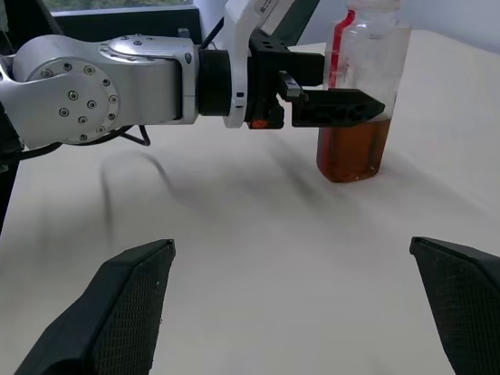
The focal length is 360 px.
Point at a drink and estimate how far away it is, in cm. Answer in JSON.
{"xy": [350, 153], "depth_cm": 32.1}
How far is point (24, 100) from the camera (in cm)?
22.1
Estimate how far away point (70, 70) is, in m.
0.224
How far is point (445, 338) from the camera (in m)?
0.086
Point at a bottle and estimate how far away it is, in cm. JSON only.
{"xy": [366, 52], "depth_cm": 26.0}
